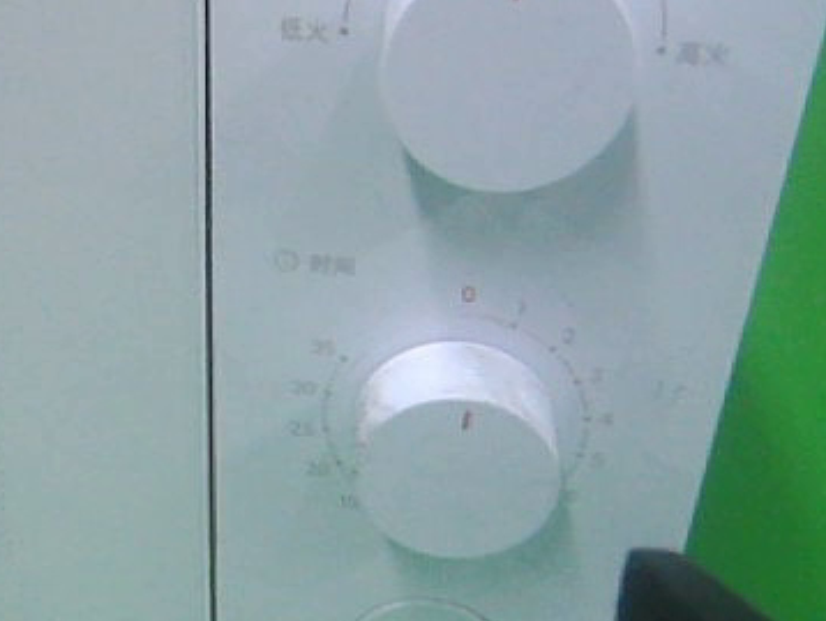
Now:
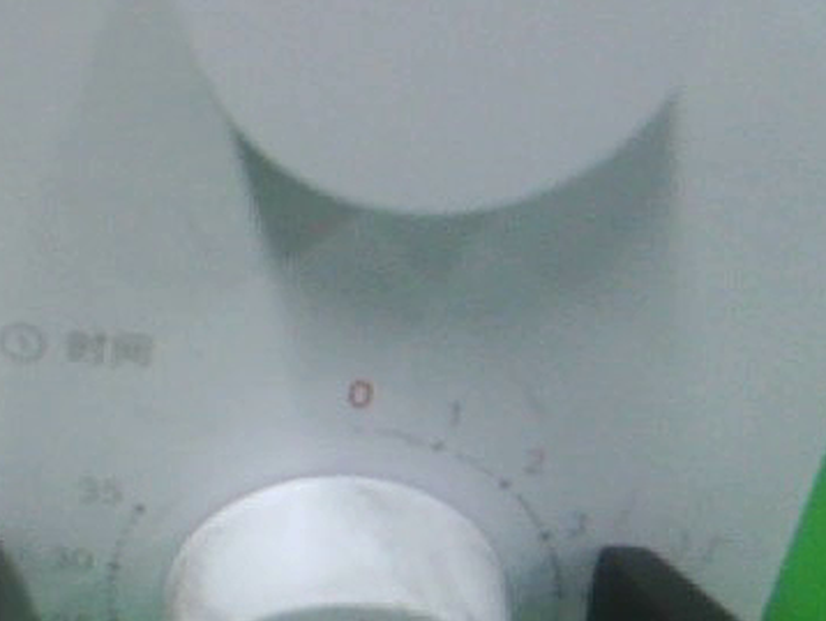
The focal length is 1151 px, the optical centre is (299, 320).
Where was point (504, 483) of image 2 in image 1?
[551, 349]
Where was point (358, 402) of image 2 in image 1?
[468, 299]
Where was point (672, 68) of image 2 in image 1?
[614, 124]
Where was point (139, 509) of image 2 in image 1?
[344, 358]
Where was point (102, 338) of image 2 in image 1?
[329, 259]
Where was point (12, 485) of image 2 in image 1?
[275, 342]
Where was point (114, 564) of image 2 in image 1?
[327, 391]
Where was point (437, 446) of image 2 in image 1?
[512, 325]
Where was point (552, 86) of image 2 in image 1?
[556, 132]
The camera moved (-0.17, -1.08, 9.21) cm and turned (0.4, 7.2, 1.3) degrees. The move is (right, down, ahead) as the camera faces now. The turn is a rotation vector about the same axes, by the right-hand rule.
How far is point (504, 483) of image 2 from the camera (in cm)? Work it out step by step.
Same point in image 1: (551, 349)
Lens distortion: small
With the camera's turn undone = (551, 349) rotated by (-0.4, -7.2, -1.3) degrees = (403, 352)
Parallax in y = 352 − 483 = -131 px
Pixels from centre = 352 − 320 = 32 px
Depth = (focal length × move down − pixels from centre × move ahead) ÷ parallax = (1151 × (-1.08) − 32 × 9.21) ÷ (-131) = (-1243.08 − 294.72) ÷ (-131) = -1537.8 ÷ (-131) = 11.7 cm
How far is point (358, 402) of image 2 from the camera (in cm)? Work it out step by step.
Same point in image 1: (468, 299)
Lens distortion: small
With the camera's turn undone = (468, 299) rotated by (-0.4, -7.2, -1.3) degrees = (322, 305)
Parallax in y = 305 − 402 = -97 px
Pixels from centre = 305 − 320 = -15 px
Depth = (focal length × move down − pixels from centre × move ahead) ÷ parallax = (1151 × (-1.08) − (-15) × 9.21) ÷ (-97) = (-1243.08 − (-138.15)) ÷ (-97) = -1104.93 ÷ (-97) = 11.4 cm
